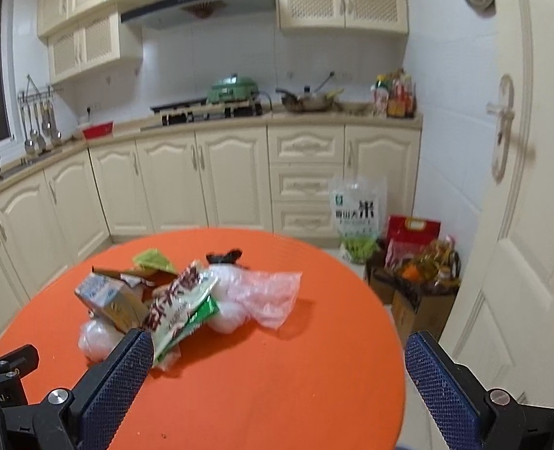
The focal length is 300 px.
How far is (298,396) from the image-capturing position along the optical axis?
249 millimetres

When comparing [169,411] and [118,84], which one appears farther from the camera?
[118,84]

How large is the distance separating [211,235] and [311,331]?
293 mm

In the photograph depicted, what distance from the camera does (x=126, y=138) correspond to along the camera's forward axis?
5.322 ft

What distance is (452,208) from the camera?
1.080 m

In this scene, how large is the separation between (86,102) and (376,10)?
2.282 m

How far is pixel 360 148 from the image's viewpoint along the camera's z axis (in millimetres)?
1509

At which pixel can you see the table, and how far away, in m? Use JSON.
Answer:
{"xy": [255, 420], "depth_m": 0.227}

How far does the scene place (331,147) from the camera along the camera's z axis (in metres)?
1.532

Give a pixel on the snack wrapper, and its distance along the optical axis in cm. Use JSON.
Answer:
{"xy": [178, 310], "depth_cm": 30.7}

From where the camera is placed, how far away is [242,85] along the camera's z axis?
157.7 centimetres

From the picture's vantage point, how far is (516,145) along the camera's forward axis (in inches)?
18.24

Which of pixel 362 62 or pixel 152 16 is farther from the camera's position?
pixel 362 62

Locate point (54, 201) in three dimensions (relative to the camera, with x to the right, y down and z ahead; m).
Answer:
(-1.291, -0.164, 1.401)

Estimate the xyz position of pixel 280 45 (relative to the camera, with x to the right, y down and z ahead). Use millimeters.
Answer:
(23, -1212, 1774)

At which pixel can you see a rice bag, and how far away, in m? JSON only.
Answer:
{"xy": [357, 214], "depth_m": 1.565}

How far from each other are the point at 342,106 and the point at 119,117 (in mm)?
1700

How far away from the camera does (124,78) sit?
1946 millimetres

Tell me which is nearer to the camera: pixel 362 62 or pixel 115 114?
pixel 362 62

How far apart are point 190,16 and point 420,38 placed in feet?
4.677
